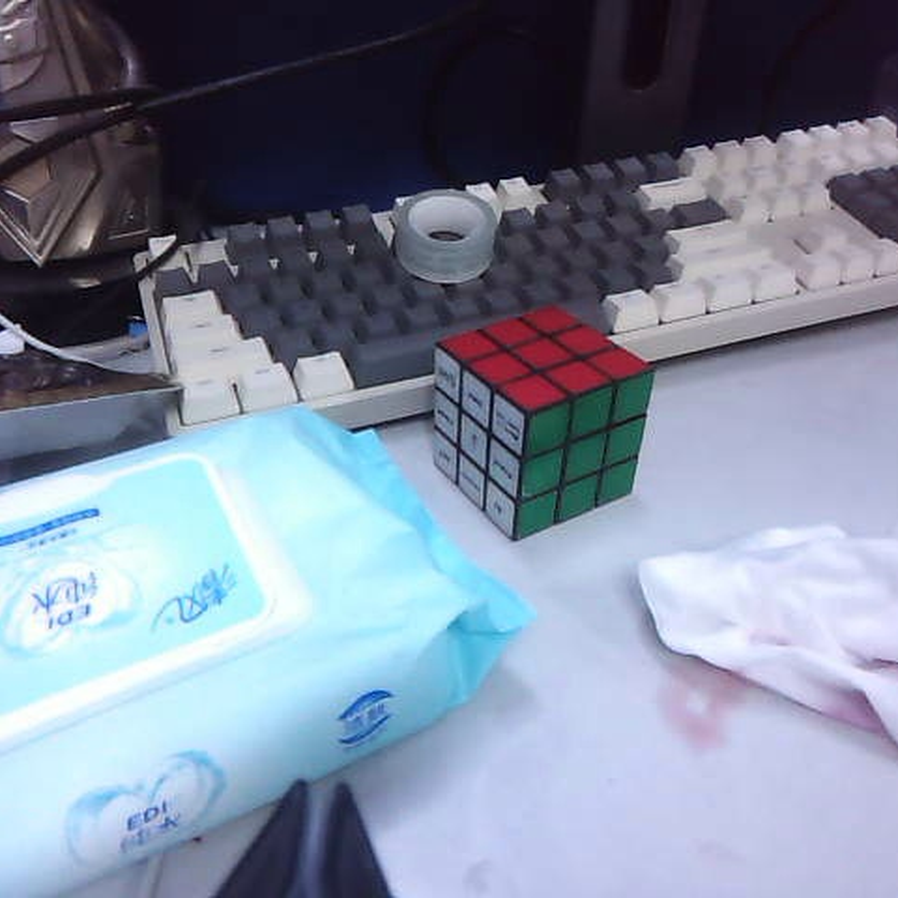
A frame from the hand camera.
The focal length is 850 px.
Relative to the jaws, the side-to-side position of the light-blue plastic wipes packet at (109,646) is 2.4 inches to the left.
The light-blue plastic wipes packet at (109,646) has a depth from the camera of 8.0 inches.
